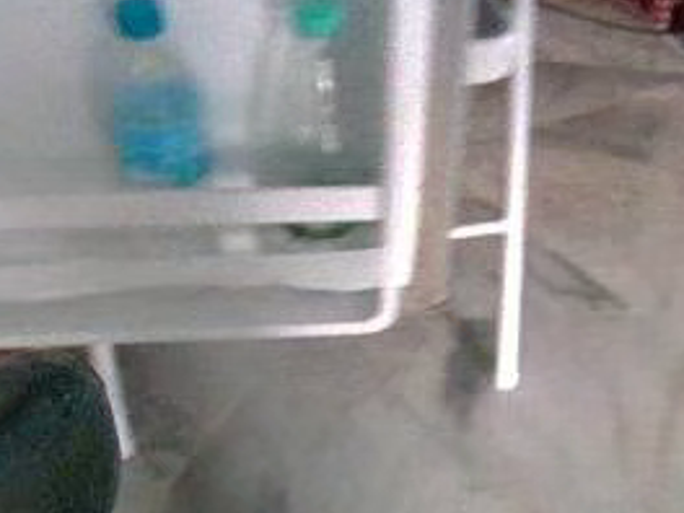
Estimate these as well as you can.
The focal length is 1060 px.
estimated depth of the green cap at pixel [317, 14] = 659 millimeters.
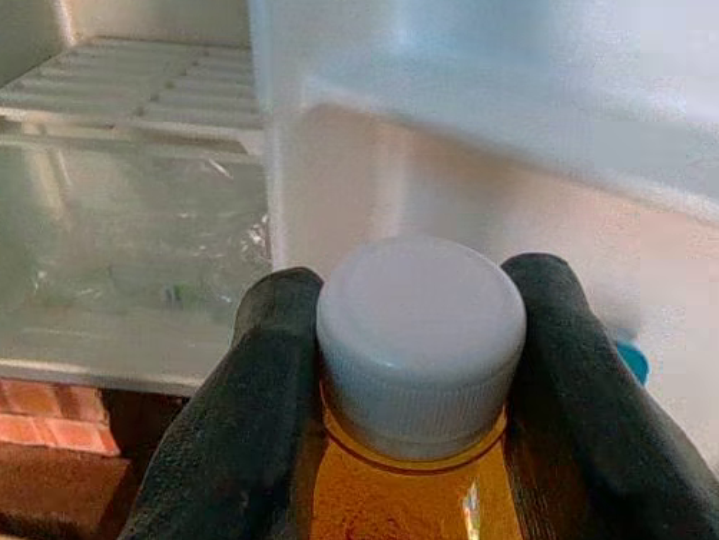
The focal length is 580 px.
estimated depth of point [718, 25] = 197 millimeters.
